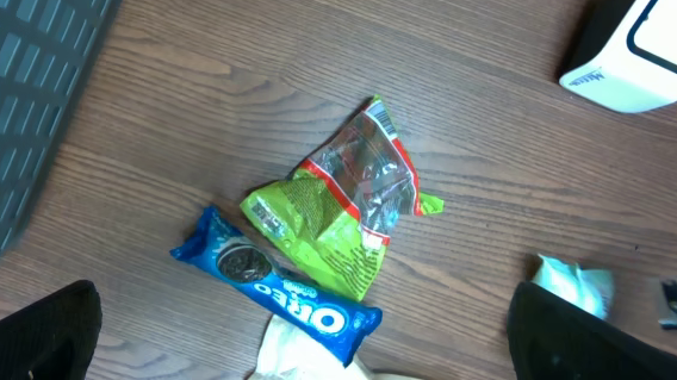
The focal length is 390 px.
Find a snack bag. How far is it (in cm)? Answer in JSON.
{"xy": [327, 212], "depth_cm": 34.4}
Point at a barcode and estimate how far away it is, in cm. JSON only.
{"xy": [377, 112], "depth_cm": 35.1}
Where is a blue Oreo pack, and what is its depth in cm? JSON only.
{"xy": [329, 316], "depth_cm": 34.1}
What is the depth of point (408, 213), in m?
0.367
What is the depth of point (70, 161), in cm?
36.7
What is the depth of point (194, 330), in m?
0.375
